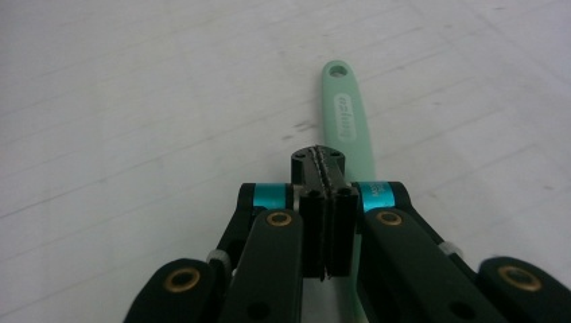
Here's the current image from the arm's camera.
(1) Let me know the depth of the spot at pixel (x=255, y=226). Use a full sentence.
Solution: The scene depth at the spot at pixel (x=255, y=226) is 66 millimetres.
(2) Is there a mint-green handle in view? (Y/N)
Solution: Y
